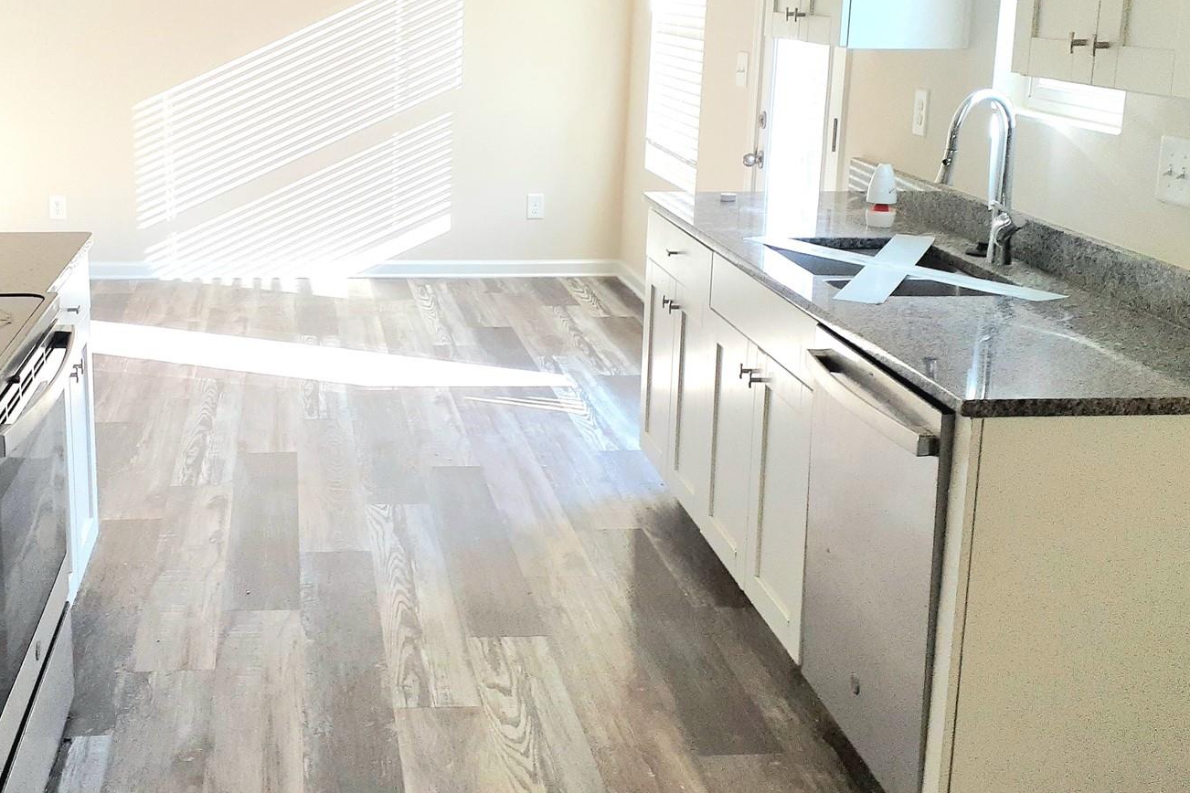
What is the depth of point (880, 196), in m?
3.810
